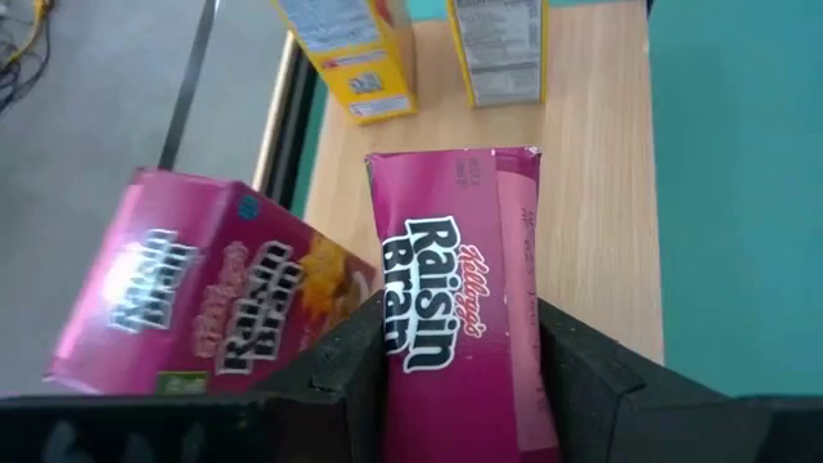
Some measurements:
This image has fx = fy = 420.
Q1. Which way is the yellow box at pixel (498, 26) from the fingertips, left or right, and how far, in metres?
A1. right: 0.027 metres

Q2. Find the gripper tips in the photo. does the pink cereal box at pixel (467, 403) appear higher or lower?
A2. lower

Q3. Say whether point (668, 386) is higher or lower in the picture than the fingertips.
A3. lower

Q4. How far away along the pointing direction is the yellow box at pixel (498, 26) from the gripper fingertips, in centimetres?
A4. about 10.9 centimetres

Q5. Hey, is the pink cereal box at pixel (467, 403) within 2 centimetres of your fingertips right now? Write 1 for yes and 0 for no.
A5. 0

